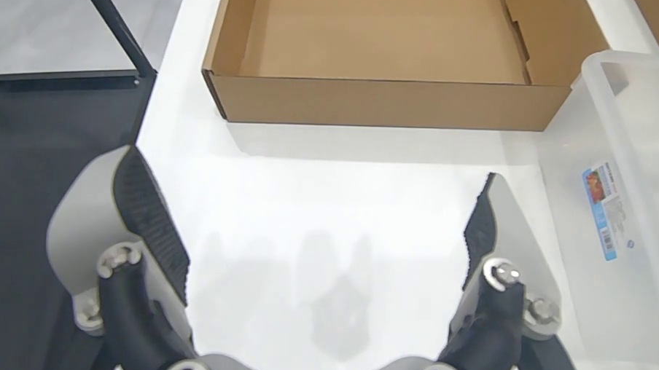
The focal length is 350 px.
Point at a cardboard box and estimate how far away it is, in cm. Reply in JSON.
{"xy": [414, 28], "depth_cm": 37.3}
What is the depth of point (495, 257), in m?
0.09
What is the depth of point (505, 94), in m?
0.26
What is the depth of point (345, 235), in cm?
27.0
